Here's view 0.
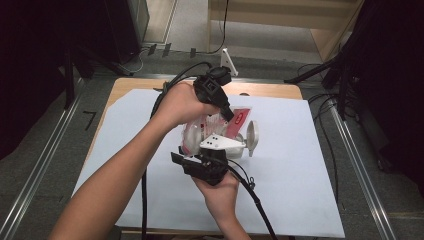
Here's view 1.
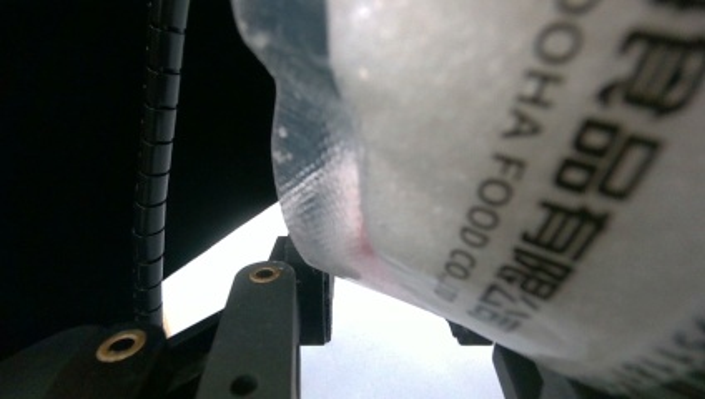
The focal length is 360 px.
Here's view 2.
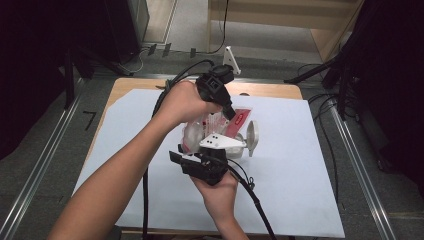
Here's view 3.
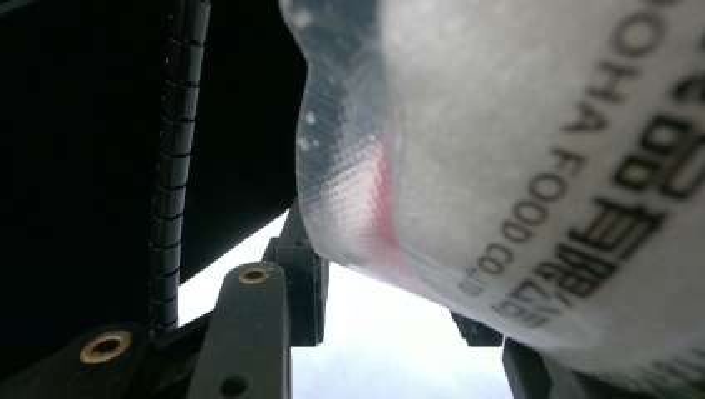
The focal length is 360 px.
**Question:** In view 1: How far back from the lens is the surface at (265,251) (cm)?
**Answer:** 37.4 cm

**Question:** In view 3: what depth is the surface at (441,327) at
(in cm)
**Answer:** 26.1 cm

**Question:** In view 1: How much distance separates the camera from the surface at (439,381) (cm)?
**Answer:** 22.2 cm

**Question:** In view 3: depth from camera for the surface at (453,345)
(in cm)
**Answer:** 24.8 cm

